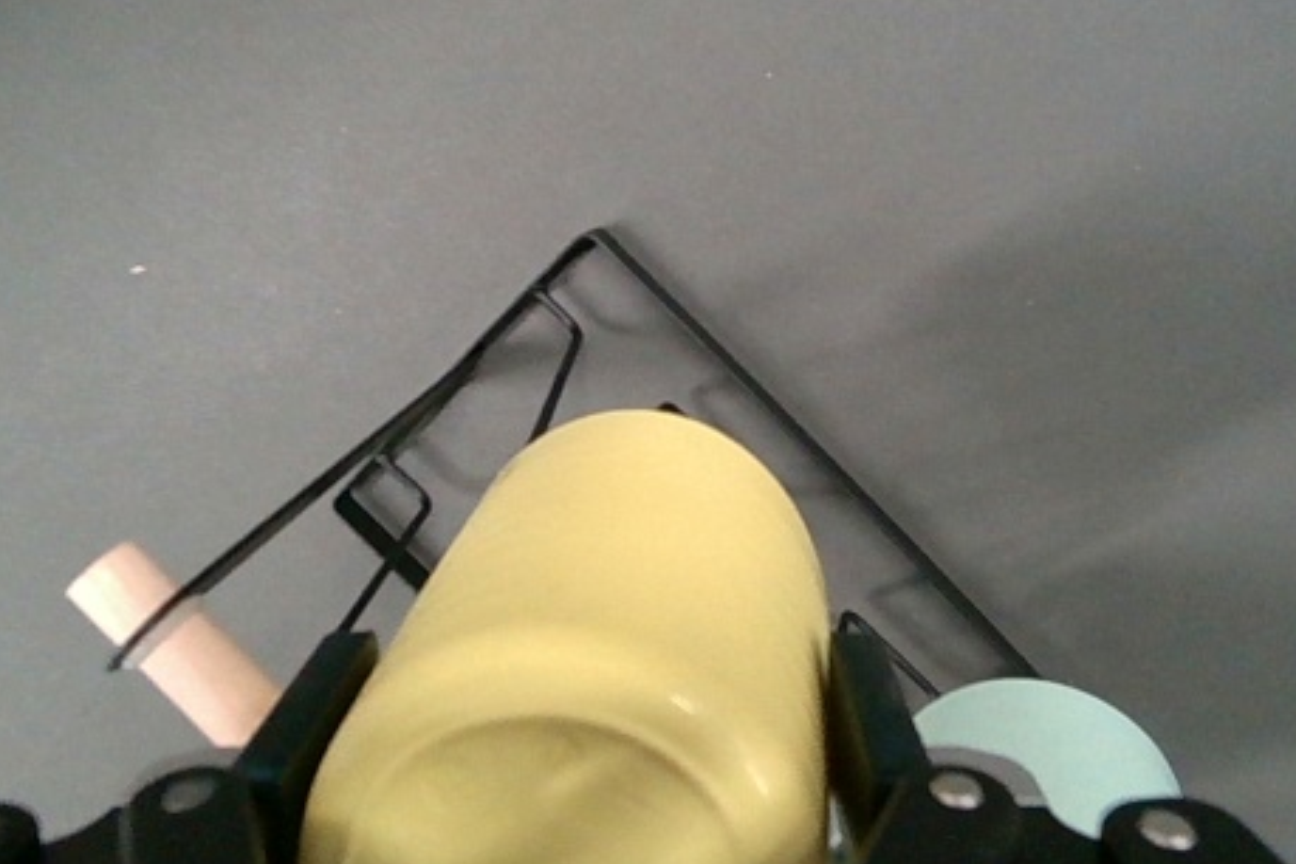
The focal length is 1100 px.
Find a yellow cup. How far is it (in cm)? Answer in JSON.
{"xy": [588, 732], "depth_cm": 11.9}
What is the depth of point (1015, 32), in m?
0.31
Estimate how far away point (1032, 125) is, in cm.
31.1
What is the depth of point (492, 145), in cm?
33.7
